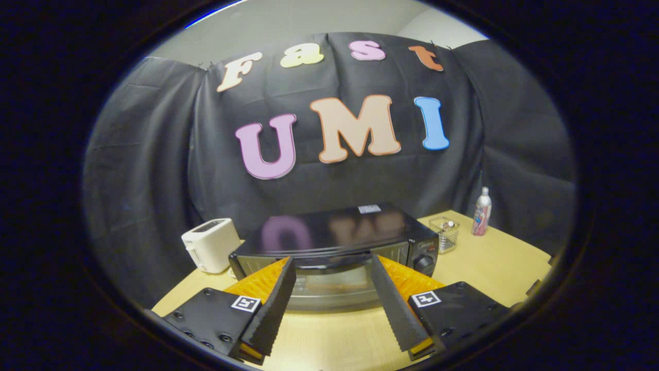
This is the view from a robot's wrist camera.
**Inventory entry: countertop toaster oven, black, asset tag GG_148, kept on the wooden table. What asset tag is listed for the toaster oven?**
GG_148

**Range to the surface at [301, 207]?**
28.2 inches

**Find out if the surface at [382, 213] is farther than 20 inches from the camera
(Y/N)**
N

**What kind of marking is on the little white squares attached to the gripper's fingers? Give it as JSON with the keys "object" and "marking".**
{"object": "white squares on the gripper", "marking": "black-and-white square fiducial tag pattern"}

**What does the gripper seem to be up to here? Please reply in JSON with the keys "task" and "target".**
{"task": "reaching toward the oven, perhaps to open its door", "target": "black toaster oven"}

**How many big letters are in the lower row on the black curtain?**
There are three letters in the lower row.

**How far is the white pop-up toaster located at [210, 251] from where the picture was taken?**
15.6 inches

